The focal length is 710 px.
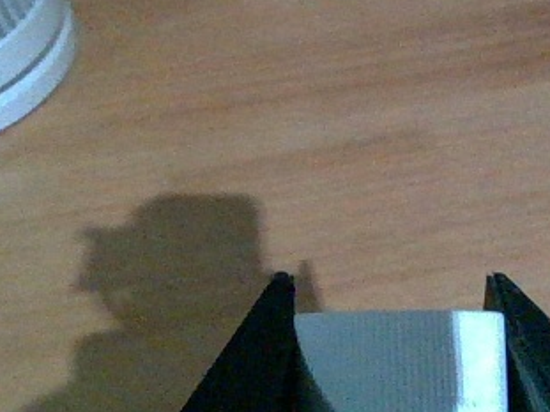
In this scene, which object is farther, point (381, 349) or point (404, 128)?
point (404, 128)

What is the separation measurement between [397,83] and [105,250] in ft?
0.475

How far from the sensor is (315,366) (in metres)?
0.083

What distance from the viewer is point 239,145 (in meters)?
0.301

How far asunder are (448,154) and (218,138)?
0.098 meters

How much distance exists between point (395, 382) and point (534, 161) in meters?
0.224

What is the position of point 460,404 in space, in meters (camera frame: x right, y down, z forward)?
(0.021, 0.022, 0.079)

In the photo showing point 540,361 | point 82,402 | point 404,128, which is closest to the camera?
point 540,361

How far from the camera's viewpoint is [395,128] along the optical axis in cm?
29.9

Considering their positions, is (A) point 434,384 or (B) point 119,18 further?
(B) point 119,18

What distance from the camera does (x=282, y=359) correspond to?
8.1cm

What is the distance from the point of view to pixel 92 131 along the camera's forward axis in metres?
0.315

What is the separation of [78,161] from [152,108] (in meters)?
0.040

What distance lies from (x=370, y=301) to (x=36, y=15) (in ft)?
0.630

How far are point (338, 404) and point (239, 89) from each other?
0.254m

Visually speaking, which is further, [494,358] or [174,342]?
[174,342]

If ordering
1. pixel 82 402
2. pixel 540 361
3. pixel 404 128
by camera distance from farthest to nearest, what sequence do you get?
pixel 404 128 > pixel 82 402 > pixel 540 361

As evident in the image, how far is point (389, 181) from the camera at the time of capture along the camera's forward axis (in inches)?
11.12

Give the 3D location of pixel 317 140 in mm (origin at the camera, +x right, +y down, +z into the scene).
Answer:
(18, -28, 299)

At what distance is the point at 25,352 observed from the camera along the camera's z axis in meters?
0.254

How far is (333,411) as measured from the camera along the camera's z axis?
8.1 centimetres

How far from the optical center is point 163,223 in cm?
28.1

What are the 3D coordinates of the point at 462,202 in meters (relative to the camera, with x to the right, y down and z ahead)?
(0.074, -0.002, 0.272)
